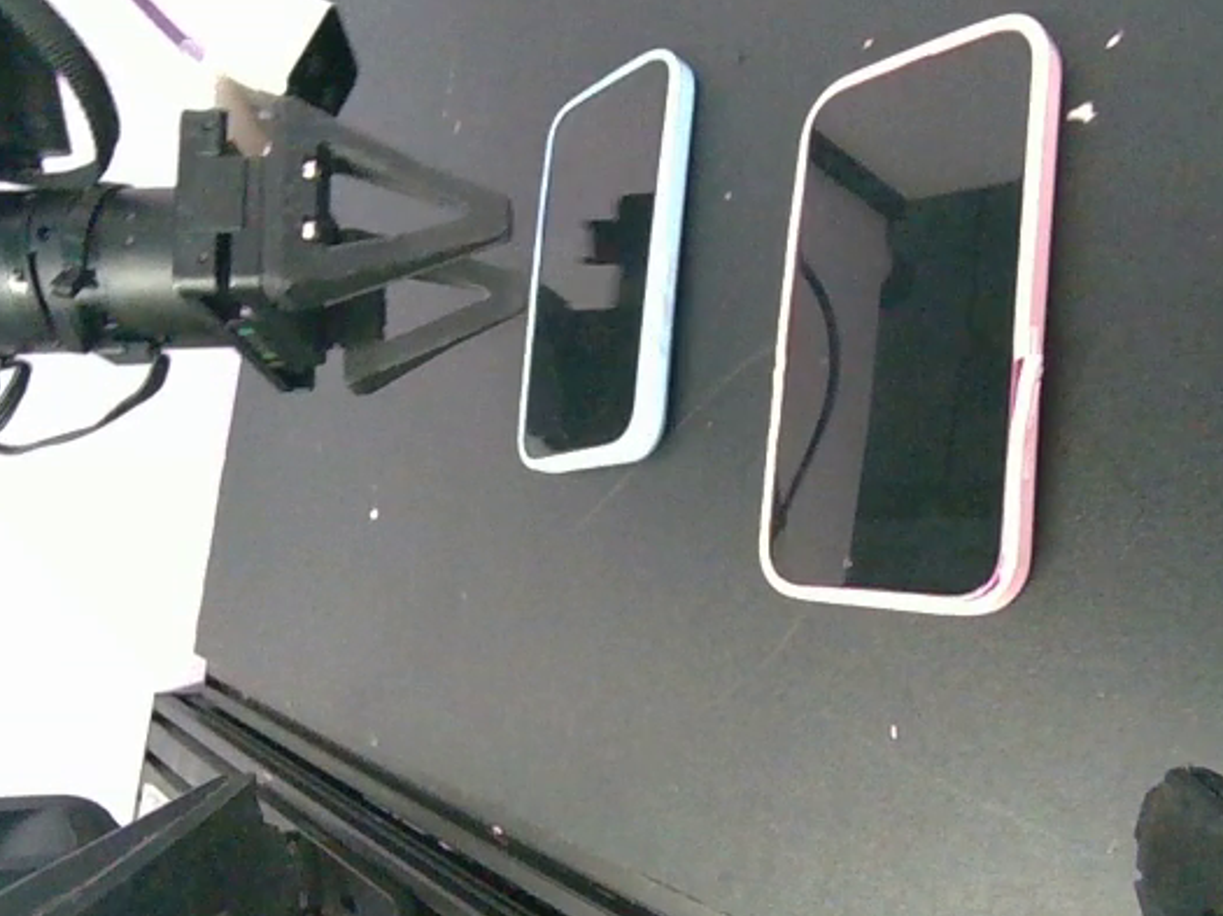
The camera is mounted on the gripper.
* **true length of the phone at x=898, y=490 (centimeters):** 15.2
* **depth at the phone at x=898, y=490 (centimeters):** 23.5
